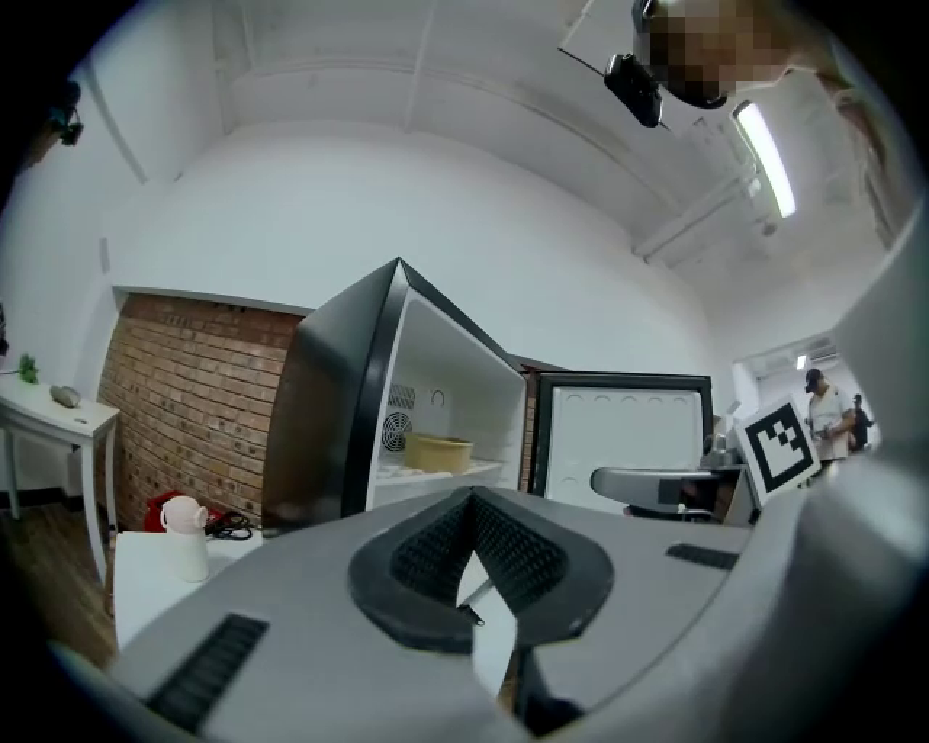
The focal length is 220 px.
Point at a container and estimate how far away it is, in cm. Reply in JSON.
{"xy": [437, 453], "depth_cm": 31.1}
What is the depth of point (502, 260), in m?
1.056
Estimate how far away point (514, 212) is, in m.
1.175
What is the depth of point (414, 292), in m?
0.215
